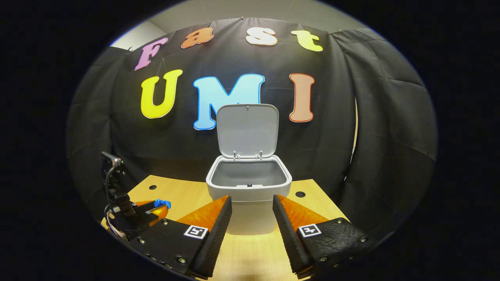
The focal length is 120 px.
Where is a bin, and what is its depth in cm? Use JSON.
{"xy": [249, 210], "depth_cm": 25.5}
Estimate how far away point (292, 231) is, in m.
0.066
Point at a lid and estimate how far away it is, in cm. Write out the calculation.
Position in the image: (247, 128)
Edge pixels: (218, 130), (277, 131)
Span in the image = sqrt((277 - 218)^2 + (131 - 130)^2) = 59 px
Real span: about 18.4 cm
Depth = focal length * real span / span in the image = 120 * 18.4 / 59 = 37.4 cm
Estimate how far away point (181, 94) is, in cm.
50.2
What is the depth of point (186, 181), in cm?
63.2
